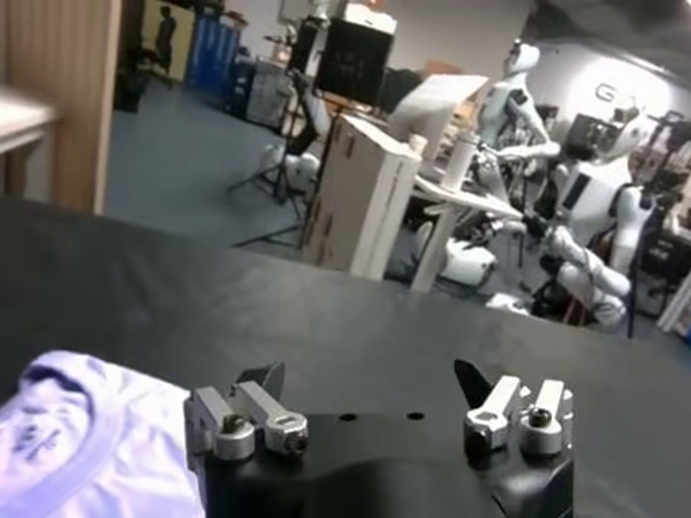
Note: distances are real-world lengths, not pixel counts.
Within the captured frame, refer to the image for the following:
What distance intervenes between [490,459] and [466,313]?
20.84 inches

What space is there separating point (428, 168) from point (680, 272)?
3.254 meters

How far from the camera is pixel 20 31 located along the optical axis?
115.1 cm

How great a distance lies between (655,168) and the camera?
2.627m

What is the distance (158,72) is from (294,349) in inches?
293.47

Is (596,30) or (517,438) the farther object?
(596,30)

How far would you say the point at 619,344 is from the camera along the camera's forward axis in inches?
29.41

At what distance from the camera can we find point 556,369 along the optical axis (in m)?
0.593

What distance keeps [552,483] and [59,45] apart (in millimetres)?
1255

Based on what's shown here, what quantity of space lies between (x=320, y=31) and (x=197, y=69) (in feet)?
15.134

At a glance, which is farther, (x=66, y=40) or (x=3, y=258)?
(x=66, y=40)

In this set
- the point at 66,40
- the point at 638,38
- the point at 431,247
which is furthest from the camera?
the point at 638,38

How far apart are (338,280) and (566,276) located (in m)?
1.711

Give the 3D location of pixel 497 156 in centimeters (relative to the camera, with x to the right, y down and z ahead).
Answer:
(90.5, -60.6, 272.7)

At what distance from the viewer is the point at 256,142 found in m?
5.130

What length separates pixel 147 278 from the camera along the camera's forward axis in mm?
490

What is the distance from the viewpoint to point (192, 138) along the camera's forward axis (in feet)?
14.543

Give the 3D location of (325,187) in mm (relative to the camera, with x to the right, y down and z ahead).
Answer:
(-80, -294, 1918)

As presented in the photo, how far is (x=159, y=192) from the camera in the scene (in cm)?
297.2

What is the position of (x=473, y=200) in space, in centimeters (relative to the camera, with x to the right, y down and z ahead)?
(40.6, -18.5, 145.6)

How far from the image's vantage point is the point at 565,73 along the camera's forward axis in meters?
6.275

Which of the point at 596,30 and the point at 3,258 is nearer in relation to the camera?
the point at 3,258

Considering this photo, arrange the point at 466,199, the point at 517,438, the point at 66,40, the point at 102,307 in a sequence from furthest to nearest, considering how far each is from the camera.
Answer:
1. the point at 466,199
2. the point at 66,40
3. the point at 102,307
4. the point at 517,438
